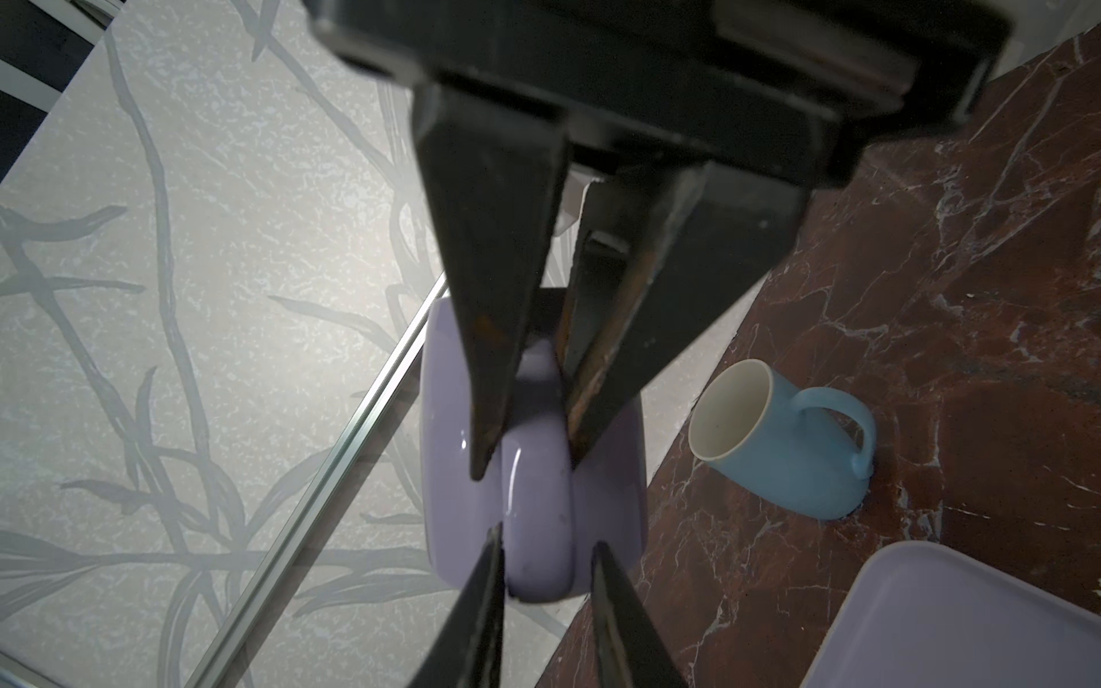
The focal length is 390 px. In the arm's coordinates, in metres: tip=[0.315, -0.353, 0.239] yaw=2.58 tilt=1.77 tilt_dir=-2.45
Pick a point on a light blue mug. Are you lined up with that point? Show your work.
Light blue mug: pixel (762, 433)
Where the gripper would land if lowered vertically: (548, 560)
Gap right in the picture ≈ 0.060 m
Gap up in the picture ≈ 0.156 m
Picture right, in the arm's axes = (cos(yaw), sin(yaw)) = (cos(2.58), sin(2.58)) = (-0.846, 0.533)
Picture up, in the arm's axes = (-sin(yaw), cos(yaw)) = (-0.533, -0.846)
Move = gap right · picture right + gap up · picture up = 0.060 · (-0.846, 0.533) + 0.156 · (-0.533, -0.846) = (-0.134, -0.100) m
Goal = tip + move = (0.315, -0.353) + (-0.134, -0.100) = (0.181, -0.453) m
Length of the move = √((-0.134)² + (-0.100)²) = 0.167 m
Lined up (within 0.02 m)? 0.167 ≥ 0.02, so no
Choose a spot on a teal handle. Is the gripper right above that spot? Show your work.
Teal handle: pixel (820, 397)
Where the gripper would land if lowered vertically: (548, 560)
Gap right in the picture ≈ 0.096 m
Gap up in the picture ≈ 0.141 m
Picture right, in the arm's axes = (cos(yaw), sin(yaw)) = (cos(2.58), sin(2.58)) = (-0.846, 0.533)
Picture up, in the arm's axes = (-sin(yaw), cos(yaw)) = (-0.533, -0.846)
Move = gap right · picture right + gap up · picture up = 0.096 · (-0.846, 0.533) + 0.141 · (-0.533, -0.846) = (-0.156, -0.068) m
Goal = tip + move = (0.315, -0.353) + (-0.156, -0.068) = (0.159, -0.421) m
Length of the move = √((-0.156)² + (-0.068)²) = 0.170 m
Lined up (within 0.02 m)? 0.170 ≥ 0.02, so no
